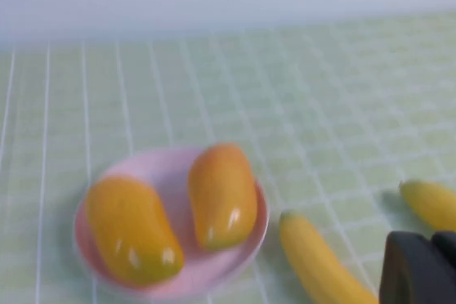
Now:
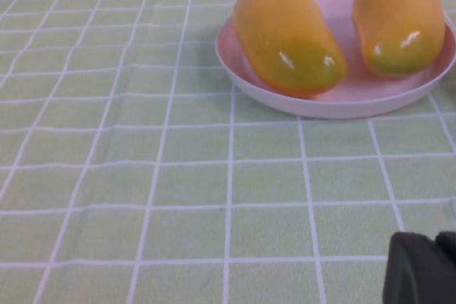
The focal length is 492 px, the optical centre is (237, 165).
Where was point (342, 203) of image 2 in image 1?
out of view
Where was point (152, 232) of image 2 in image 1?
out of view
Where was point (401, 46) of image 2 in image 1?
[225, 232]
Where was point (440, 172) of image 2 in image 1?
out of view
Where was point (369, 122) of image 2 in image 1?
[209, 299]
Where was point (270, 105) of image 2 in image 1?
[126, 295]
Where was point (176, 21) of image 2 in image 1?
[33, 192]
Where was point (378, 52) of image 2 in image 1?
[208, 239]
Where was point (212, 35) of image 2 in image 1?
[69, 207]
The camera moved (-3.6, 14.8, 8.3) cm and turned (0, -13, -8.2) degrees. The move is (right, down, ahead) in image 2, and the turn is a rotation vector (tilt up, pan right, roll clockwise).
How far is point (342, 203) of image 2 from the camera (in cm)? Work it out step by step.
Match in image 1: out of view, so can't triangulate
Estimated depth ≈ 29.0 cm
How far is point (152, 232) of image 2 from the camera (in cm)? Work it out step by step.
Match in image 1: out of view, so can't triangulate
Estimated depth ≈ 28.3 cm
